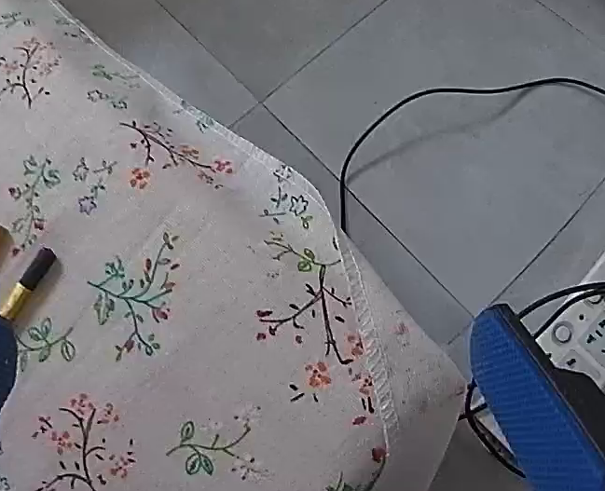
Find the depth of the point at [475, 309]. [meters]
Approx. 0.468 m

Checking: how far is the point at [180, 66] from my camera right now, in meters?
Approx. 0.603 m

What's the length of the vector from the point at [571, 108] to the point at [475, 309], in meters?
Approx. 0.216 m

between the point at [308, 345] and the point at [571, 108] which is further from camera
The point at [571, 108]

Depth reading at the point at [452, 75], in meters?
Approx. 0.533 m

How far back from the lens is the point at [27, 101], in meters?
Approx. 0.288 m

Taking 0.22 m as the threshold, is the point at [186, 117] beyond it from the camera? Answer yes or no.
Yes

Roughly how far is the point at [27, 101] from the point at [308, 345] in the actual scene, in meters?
Approx. 0.206 m

